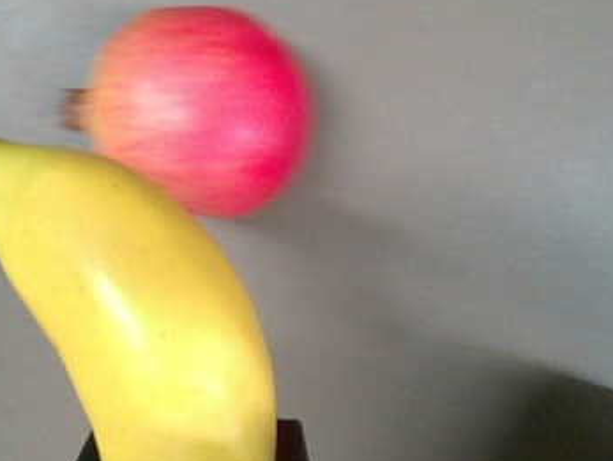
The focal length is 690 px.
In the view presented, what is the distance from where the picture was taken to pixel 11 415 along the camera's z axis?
0.288 m

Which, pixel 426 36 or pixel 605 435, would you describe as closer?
pixel 426 36

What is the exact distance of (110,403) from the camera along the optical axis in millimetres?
121

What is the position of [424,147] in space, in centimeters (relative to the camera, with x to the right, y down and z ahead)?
(4.7, -3.4, 28.2)

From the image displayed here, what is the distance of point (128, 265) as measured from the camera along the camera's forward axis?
12.1cm

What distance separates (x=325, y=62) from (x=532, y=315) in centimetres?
13.5

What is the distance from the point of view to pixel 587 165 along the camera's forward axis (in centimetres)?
28.7

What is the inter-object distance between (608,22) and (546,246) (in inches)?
3.61

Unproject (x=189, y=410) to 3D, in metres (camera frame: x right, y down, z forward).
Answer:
(-0.021, 0.032, 0.119)

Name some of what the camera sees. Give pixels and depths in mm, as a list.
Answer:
- banana [151, 340]: 118 mm

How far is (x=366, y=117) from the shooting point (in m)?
0.279

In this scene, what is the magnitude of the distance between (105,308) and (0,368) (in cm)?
19.8

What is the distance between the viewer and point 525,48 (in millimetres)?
279

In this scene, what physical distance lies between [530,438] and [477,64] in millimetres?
159

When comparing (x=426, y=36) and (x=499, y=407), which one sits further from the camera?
(x=499, y=407)

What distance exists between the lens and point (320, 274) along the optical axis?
0.287 metres

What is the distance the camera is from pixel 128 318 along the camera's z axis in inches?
4.66
